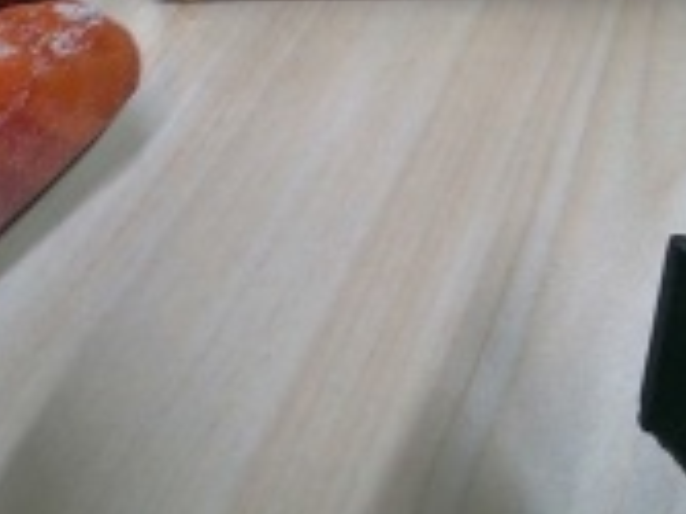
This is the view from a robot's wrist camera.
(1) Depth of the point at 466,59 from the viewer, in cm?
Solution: 15.2 centimeters
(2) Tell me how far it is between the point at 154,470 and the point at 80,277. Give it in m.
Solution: 0.029 meters
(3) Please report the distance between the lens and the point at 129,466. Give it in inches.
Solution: 4.5 inches
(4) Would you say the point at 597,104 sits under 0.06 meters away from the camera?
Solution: no
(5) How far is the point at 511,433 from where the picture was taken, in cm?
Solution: 12.5 centimeters
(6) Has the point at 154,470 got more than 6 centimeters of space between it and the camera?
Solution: yes
